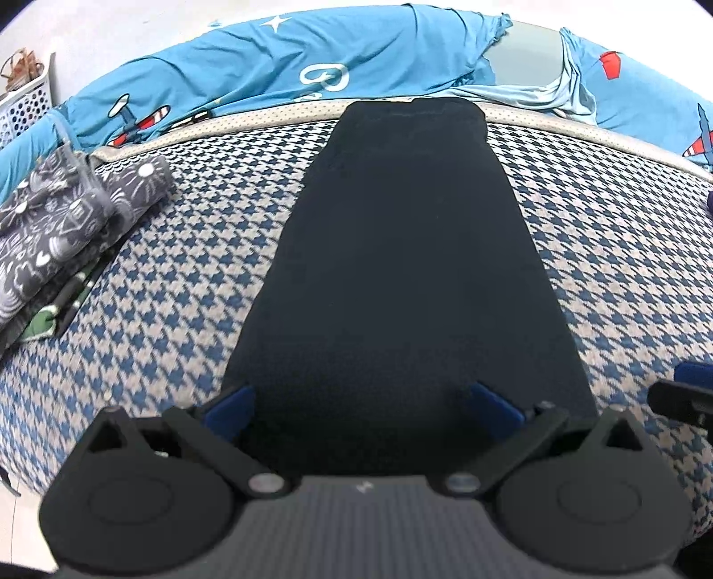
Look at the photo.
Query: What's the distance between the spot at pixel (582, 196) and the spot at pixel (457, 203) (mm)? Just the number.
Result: 173
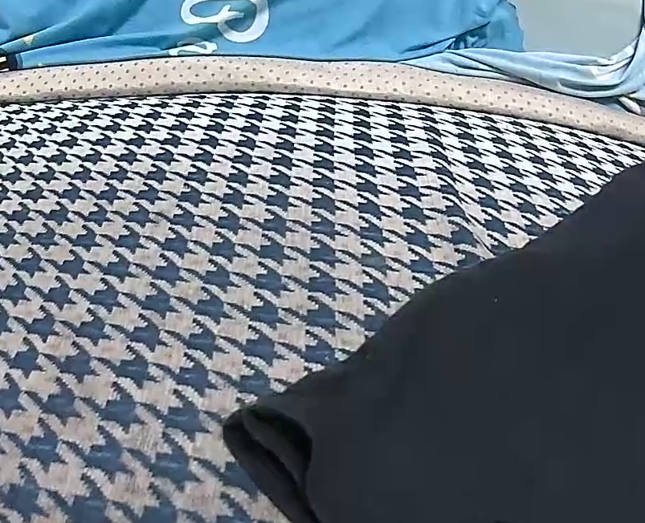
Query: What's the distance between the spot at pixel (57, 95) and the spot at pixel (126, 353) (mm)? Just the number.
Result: 326
